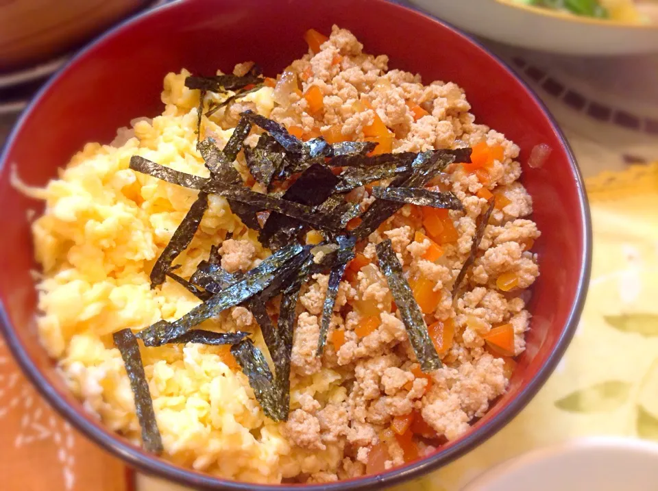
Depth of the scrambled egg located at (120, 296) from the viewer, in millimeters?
189

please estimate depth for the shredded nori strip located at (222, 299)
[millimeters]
191

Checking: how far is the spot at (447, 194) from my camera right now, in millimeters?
199

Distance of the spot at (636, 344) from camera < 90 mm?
no

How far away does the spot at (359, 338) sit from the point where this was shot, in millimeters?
190

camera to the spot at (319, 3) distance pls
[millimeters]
211

